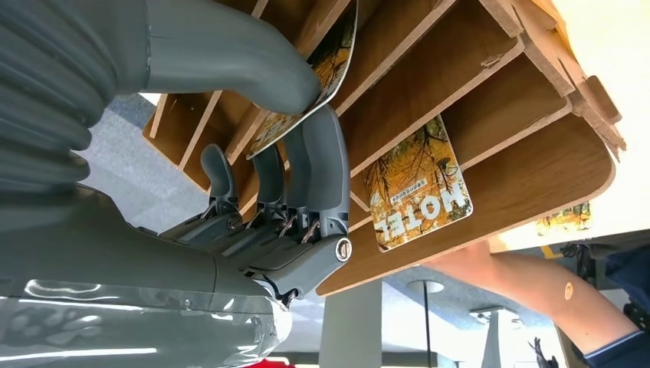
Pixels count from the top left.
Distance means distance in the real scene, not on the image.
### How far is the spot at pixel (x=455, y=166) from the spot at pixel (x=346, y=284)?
102 millimetres

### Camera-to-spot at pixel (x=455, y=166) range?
124 millimetres

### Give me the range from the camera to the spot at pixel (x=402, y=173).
147 millimetres

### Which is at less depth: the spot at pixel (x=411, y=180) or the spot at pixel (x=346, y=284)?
The spot at pixel (x=411, y=180)

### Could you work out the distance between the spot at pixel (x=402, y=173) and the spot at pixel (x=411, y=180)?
7 millimetres

